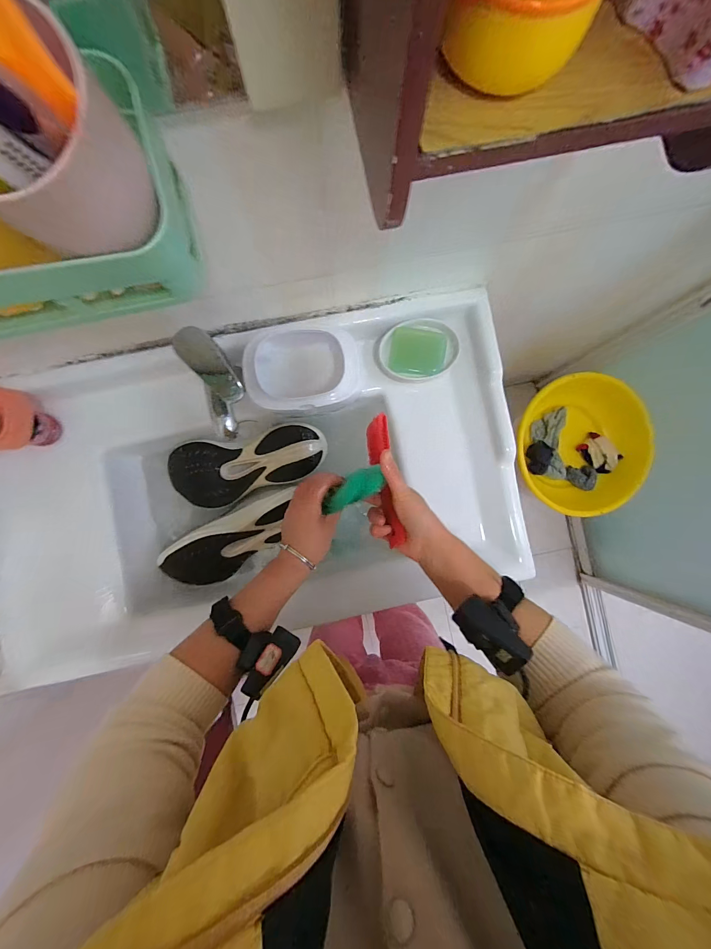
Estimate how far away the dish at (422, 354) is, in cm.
53.6
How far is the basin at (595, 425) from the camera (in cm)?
90.4
